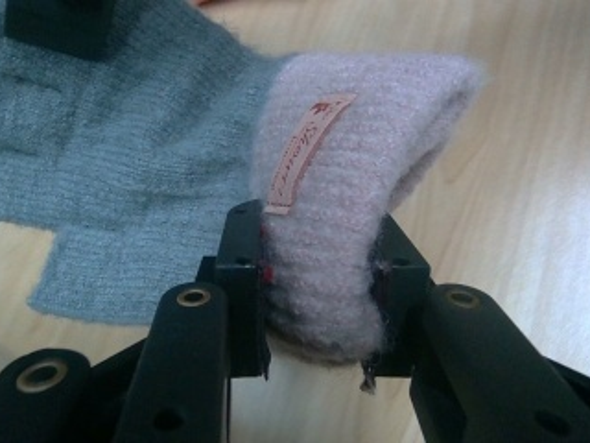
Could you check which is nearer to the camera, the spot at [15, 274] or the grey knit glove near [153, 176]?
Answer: The grey knit glove near [153, 176], it seems.
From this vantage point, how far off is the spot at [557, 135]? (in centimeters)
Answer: It's 20 centimeters away.
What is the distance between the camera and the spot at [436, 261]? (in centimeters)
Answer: Around 20 centimeters.
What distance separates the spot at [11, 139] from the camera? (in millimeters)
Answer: It's about 106 millimeters away.
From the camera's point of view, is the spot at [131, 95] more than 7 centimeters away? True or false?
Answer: true
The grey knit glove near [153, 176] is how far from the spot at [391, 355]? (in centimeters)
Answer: 8 centimeters
